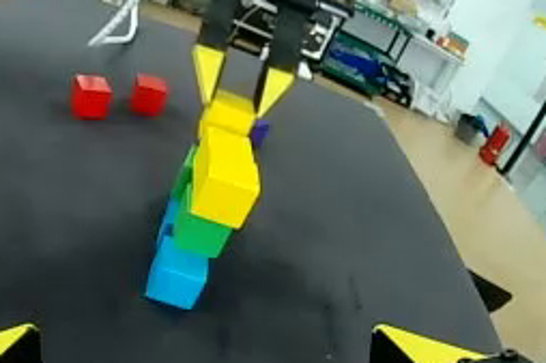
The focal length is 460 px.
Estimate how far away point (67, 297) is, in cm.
24.7
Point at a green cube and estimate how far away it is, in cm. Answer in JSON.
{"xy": [200, 237], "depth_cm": 26.8}
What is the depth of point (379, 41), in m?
4.25
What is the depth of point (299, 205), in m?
0.44
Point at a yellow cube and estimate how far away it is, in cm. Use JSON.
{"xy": [224, 166], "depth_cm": 25.8}
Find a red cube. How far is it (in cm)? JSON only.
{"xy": [91, 93], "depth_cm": 40.6}
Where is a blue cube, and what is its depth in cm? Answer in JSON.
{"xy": [177, 276], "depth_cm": 26.1}
